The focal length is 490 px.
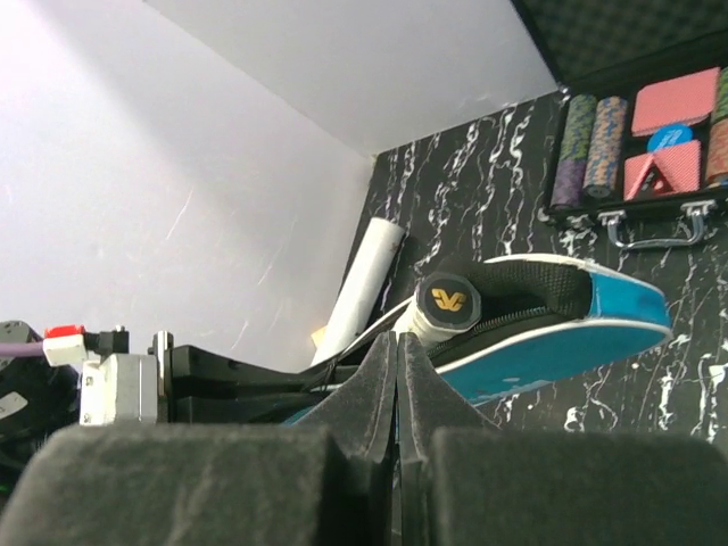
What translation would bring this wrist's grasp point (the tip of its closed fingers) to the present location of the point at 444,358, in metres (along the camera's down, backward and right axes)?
(0.013, -0.046, 0.022)

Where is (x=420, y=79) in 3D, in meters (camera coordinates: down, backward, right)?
(-0.341, -0.861, 0.101)

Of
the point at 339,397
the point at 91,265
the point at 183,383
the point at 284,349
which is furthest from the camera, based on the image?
the point at 284,349

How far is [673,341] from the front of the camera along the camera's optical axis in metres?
0.497

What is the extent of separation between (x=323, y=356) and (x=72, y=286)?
400 mm

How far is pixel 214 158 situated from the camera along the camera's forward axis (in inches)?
36.38

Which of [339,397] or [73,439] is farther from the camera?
[339,397]

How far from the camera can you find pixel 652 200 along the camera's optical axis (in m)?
0.538

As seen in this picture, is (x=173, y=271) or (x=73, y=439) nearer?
(x=73, y=439)

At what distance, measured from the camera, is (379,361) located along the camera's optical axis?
115 mm

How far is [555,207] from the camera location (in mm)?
634

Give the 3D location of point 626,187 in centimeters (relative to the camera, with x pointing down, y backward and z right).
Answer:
(-10.8, -58.9, 32.9)

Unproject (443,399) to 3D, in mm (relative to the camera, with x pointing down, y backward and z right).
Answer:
(24, -91, 15)

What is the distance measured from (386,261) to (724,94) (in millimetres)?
547

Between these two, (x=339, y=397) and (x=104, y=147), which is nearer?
(x=339, y=397)

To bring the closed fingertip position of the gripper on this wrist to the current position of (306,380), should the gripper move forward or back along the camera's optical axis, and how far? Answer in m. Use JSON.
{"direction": "forward", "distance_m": 0.228}

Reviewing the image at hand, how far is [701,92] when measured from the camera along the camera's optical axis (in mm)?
554

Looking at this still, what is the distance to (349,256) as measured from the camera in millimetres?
1041

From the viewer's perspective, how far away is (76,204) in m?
0.780

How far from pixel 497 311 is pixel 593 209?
0.473m

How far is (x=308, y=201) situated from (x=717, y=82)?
0.737 meters

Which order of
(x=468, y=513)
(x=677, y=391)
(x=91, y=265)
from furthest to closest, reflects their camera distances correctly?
1. (x=91, y=265)
2. (x=677, y=391)
3. (x=468, y=513)

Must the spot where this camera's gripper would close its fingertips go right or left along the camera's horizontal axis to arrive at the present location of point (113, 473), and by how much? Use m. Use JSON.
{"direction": "left", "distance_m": 0.027}

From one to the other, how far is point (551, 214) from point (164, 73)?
0.690 metres

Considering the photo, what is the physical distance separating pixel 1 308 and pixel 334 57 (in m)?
0.643

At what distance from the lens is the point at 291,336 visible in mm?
1007

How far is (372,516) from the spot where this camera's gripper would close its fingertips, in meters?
0.095
